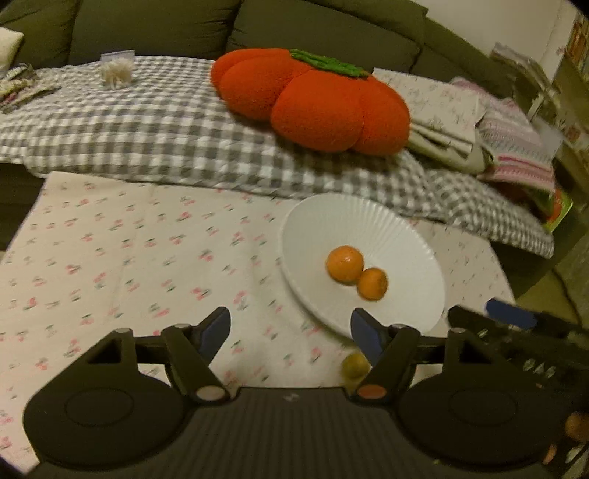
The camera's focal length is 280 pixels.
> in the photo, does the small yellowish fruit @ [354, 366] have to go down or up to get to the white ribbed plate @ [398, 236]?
Up.
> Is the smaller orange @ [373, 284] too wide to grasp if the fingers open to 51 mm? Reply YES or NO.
NO.
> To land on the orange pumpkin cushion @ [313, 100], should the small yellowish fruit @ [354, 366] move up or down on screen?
Up.
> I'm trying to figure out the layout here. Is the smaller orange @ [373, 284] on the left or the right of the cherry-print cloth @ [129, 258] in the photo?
Right.
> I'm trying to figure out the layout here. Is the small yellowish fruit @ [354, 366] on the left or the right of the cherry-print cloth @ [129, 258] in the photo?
Right.
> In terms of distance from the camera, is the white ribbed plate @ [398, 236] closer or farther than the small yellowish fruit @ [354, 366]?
Farther.
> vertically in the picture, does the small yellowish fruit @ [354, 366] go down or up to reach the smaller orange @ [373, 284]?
Up.
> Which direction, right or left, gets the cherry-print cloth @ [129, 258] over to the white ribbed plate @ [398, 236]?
Right.
